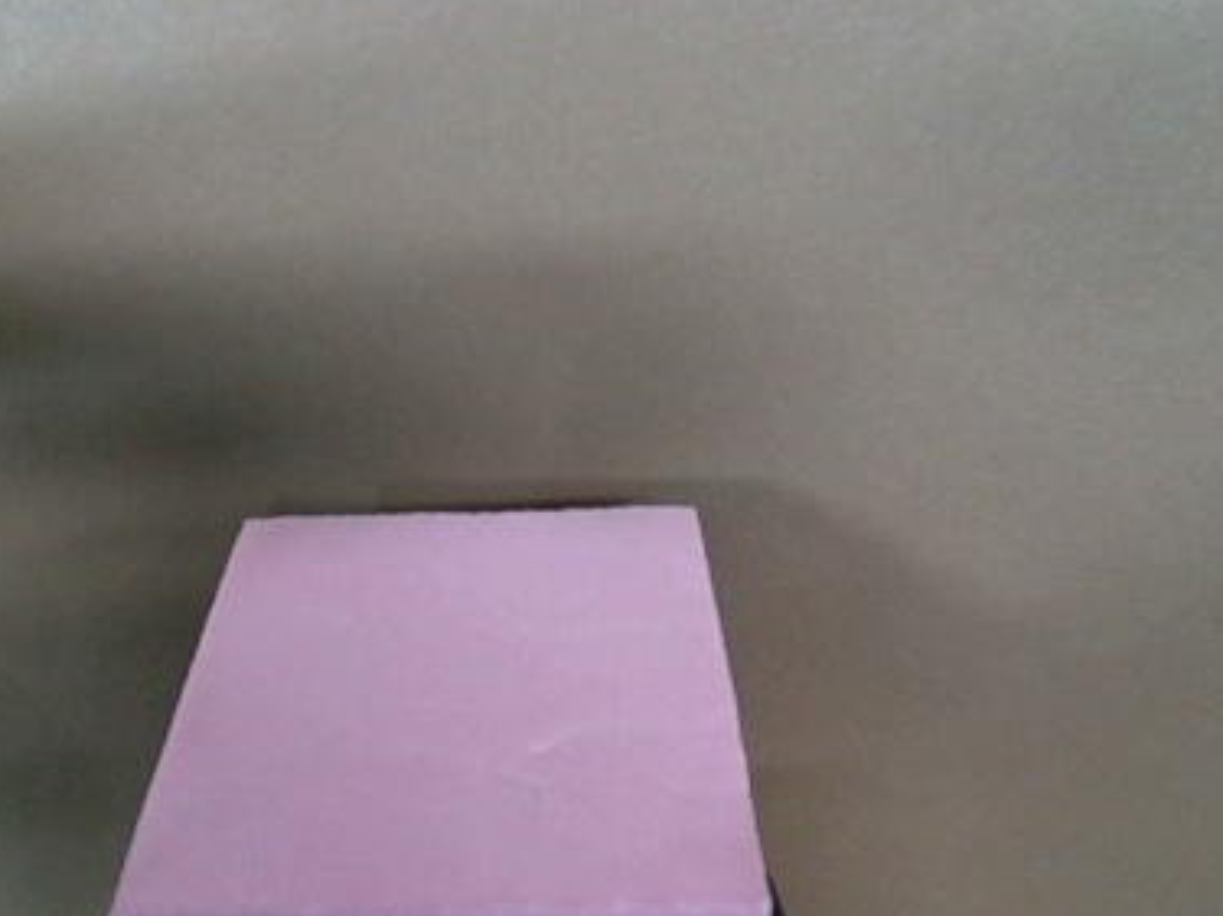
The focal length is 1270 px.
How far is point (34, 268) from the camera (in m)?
0.168
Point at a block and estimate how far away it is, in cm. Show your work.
Pixel: (441, 907)
Opposite edges: (122, 875), (764, 875)
Size in the image = 764 − 122 = 642 px
Actual size ≈ 5.8 cm
Depth = focal length × actual size ÷ size in the image = 1270 × 5.8 ÷ 642 = 11.5 cm
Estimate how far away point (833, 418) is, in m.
0.169
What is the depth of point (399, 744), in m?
0.126
